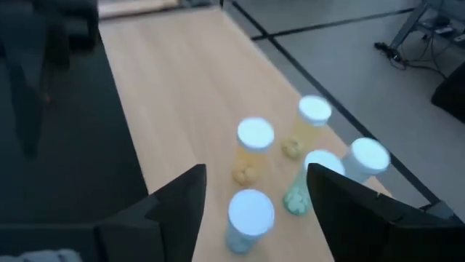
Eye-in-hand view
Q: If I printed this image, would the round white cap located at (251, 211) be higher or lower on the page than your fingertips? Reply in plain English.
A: The round white cap located at (251, 211) is lower in the image.
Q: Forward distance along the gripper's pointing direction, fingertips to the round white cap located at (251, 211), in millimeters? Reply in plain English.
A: Along the gripper's pointing direction, the round white cap located at (251, 211) lies ahead of the fingertips by 13 millimeters.
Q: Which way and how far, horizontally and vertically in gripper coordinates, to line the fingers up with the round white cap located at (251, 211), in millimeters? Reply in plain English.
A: To line the gripper up with the round white cap located at (251, 211) in its own frame, it should move 1 millimeter left and 32 millimeters down.
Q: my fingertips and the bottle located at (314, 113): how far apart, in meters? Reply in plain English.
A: The bottle located at (314, 113) lies roughly 0.100 meters from the fingertips.
